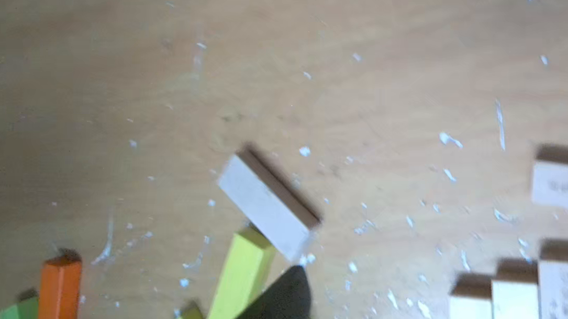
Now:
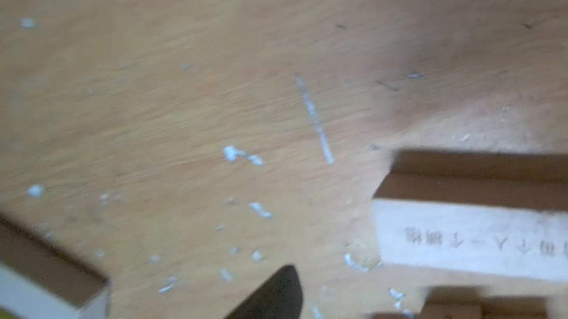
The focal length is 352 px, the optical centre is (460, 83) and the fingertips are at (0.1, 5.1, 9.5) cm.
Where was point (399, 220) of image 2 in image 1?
[547, 175]
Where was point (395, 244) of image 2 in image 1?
[542, 190]
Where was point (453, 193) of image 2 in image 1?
out of view
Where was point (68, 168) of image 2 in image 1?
[335, 138]
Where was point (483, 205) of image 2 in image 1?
out of view
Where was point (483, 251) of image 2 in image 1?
out of view
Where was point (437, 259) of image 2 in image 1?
[565, 202]
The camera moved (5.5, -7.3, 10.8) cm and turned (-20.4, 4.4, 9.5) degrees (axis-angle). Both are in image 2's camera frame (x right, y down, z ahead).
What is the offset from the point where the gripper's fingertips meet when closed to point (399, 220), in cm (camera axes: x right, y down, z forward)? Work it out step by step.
Match in image 1: (547, 175)
Lens distortion: small
Without the rotation = (547, 175) rotated by (20.4, -4.4, -9.5) degrees = (520, 35)
Shift in y = 35 − 220 = -185 px
Pixels from centre = 35 − 83 = -48 px
Depth = (focal length × move down − pixels from centre × move ahead) / shift = (352 × (-7.3) − (-48) × 10.8) / (-185) = (-2569.6 − (-518.4)) / (-185) = -2051.2 / (-185) = 11.1 cm
Right of the camera ≈ -1.9 cm
Down from the camera ≈ 4.0 cm
Offset = (right, down, depth) − fingertips = (-1.9, 4.0, 11.1) − (0.1, 5.1, 9.5) = (-2.0, -1.1, 1.6) cm
If I closed now, would that point be between the fingertips? no
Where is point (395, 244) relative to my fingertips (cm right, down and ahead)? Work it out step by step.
Match in image 1: (542, 190)
Lens distortion: small
Without the rotation = (542, 190) rotated by (20.4, -4.4, -9.5) degrees = (517, 49)
Shift in y = 49 − 244 = -195 px
Pixels from centre = 49 − 83 = -34 px
Depth = (focal length × move down − pixels from centre × move ahead) / shift = (352 × (-7.3) − (-34) × 10.8) / (-195) = (-2569.6 − (-367.2)) / (-195) = -2202.4 / (-195) = 11.3 cm
Right of the camera ≈ -2.1 cm
Down from the camera ≈ 4.8 cm
Offset = (right, down, depth) − fingertips = (-2.1, 4.8, 11.3) − (0.1, 5.1, 9.5) = (-2.2, -0.3, 1.8) cm
If I closed now, would that point be between the fingertips? no
